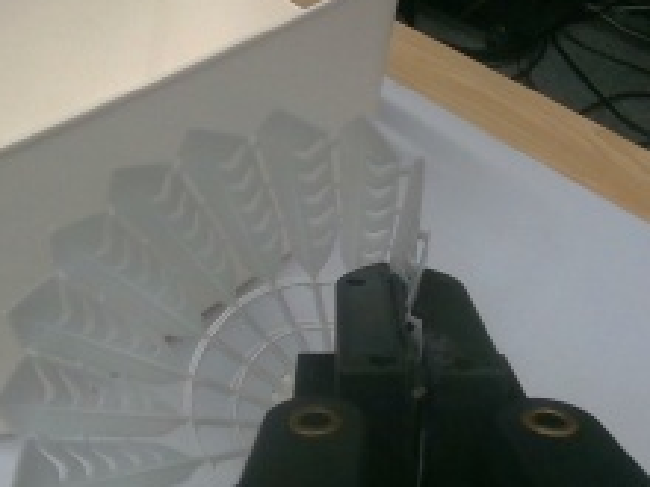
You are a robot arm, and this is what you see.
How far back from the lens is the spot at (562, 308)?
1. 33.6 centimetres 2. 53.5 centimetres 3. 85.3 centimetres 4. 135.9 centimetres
1
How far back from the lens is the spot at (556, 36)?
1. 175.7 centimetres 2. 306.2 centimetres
1
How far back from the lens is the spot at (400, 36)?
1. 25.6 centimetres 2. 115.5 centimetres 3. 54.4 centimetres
3
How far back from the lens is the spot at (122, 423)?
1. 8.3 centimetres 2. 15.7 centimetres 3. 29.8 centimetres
2
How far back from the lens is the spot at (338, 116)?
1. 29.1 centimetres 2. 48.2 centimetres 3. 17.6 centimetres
1
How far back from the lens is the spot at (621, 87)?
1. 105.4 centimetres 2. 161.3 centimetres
2
